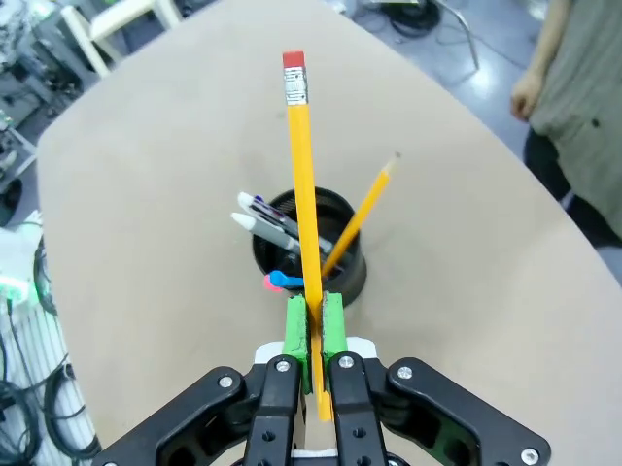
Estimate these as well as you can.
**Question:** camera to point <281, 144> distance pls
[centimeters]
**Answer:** About 40.3 centimeters from the camera.

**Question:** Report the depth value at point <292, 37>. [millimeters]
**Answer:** Close to 474 millimeters.

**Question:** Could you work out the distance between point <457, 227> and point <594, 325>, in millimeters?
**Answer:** Close to 184 millimeters.

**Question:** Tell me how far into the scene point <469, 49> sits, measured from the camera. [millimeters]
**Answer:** Roughly 1503 millimeters from the viewpoint.

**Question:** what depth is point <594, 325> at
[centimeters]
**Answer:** Roughly 26.7 centimeters.

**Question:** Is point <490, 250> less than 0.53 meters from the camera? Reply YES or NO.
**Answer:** YES.

